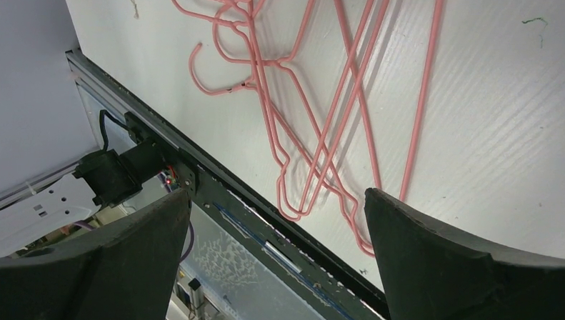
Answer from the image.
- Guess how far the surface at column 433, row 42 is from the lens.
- ~7.9in
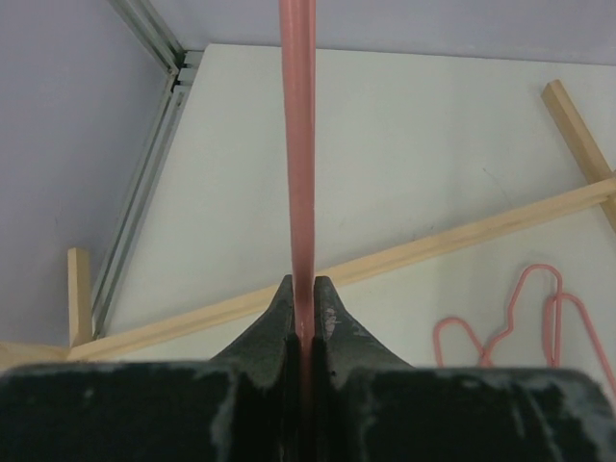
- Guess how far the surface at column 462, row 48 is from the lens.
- ~19.3in
